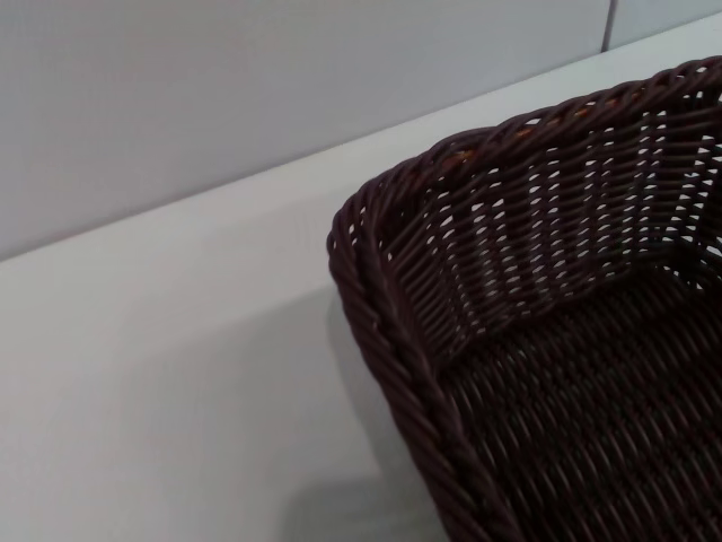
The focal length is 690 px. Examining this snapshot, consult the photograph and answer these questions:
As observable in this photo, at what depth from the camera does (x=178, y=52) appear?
38.6cm

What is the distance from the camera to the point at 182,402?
0.37 metres

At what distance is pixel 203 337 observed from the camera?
39.1 centimetres

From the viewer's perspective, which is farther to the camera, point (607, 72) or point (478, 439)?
point (607, 72)

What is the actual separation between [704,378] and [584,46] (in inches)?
10.57

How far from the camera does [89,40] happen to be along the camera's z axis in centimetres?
36.3

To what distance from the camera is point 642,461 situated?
0.32 metres

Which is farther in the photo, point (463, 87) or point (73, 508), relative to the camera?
point (463, 87)

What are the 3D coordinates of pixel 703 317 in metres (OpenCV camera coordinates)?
(0.182, 0.023, 0.361)

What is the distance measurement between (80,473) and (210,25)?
0.809 feet

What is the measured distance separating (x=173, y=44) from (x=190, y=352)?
0.17 metres

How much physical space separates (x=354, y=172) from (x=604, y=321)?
0.19m

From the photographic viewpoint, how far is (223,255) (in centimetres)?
42.8

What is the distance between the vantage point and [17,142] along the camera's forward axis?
39.0 cm

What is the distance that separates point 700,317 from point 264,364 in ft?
0.76

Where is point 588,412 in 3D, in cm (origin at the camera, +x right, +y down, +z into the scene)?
(11.3, 6.7, 33.4)

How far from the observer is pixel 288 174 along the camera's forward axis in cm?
46.7

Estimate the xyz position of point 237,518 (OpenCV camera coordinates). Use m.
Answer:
(-0.054, 0.115, 0.324)

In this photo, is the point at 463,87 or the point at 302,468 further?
the point at 463,87

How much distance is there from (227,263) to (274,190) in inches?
2.59

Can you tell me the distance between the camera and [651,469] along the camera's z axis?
31.5cm
